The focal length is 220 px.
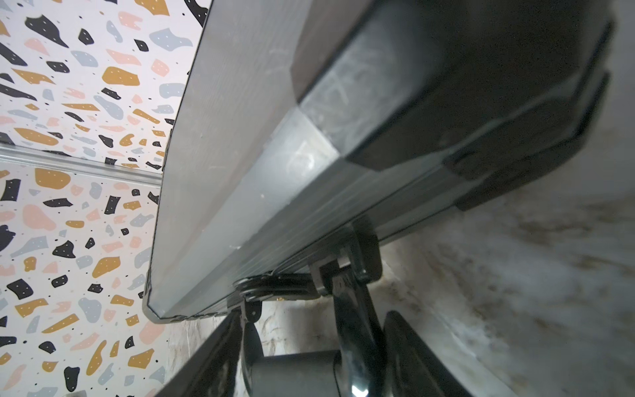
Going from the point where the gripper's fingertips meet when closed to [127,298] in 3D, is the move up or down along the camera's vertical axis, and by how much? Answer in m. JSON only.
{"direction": "down", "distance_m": 0.212}

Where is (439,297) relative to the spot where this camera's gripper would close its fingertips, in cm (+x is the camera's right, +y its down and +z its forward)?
(6.3, -0.4, 1.6)

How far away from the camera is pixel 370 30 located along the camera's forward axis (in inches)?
1.42

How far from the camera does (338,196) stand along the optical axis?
65 millimetres

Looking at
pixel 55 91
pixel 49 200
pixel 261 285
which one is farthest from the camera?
pixel 49 200

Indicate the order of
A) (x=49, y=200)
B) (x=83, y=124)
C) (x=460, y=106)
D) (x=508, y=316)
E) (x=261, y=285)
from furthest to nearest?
(x=49, y=200), (x=83, y=124), (x=261, y=285), (x=508, y=316), (x=460, y=106)

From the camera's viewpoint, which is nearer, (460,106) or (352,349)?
(460,106)

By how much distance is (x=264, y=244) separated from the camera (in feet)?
0.28

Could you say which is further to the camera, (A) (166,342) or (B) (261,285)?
(A) (166,342)

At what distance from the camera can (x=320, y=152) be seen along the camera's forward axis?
5.1cm

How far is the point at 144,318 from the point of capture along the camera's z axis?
2.060 ft

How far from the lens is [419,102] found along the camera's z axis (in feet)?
0.13

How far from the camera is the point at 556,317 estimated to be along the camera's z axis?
0.08 m

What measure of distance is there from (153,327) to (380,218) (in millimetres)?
804

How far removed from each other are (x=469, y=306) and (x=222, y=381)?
0.348 feet

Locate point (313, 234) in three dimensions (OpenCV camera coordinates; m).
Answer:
(0.000, 0.014, 0.088)

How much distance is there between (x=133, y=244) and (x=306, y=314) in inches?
27.86

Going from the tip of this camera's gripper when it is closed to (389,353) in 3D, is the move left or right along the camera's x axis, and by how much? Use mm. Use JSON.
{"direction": "right", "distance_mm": 30}

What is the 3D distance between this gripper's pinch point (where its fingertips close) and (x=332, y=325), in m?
0.08

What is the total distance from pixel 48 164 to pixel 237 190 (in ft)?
2.77

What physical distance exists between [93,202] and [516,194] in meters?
0.88

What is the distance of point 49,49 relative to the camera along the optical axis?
35.5 cm

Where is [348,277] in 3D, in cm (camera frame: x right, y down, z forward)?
(1.6, 3.4, 9.9)

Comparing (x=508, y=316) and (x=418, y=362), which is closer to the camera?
(x=418, y=362)

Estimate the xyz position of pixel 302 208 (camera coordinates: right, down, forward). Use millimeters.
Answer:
(-3, 3, 67)

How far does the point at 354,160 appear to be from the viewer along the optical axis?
5.0 centimetres

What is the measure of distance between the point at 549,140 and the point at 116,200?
0.88 meters
